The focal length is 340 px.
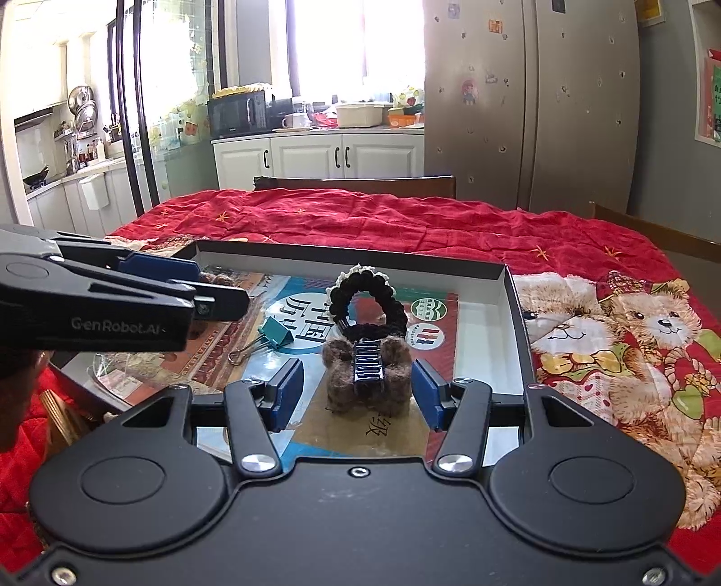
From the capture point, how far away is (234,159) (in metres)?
1.907

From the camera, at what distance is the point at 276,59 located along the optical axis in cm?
186.8

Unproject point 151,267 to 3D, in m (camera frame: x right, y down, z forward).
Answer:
(-0.117, -0.009, 0.164)

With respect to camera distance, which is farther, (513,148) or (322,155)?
(322,155)

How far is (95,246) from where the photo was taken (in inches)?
5.70

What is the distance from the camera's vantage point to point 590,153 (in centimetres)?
101.3

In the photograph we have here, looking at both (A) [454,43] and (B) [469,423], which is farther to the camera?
(A) [454,43]

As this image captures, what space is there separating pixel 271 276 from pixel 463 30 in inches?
48.24

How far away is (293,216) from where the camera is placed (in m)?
0.476

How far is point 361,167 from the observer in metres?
1.714

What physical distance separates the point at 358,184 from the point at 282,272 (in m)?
0.454

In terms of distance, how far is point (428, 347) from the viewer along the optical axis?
9.13 inches

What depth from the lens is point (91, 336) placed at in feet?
0.273

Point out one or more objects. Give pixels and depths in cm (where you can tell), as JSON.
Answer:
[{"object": "fridge", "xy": [532, 104], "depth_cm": 101.2}, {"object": "shallow black box tray", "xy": [352, 253], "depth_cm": 30.2}, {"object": "black-and-white scrunchie", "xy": [367, 293]}, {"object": "teal binder clip", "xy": [275, 334], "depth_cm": 24.2}]

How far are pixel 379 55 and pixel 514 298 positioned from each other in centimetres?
212.7

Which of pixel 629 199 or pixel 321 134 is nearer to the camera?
pixel 629 199

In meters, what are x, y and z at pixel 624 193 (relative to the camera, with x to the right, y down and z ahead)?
(1.103, -0.375, 1.029)

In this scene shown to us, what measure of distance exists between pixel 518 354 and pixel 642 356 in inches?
5.55
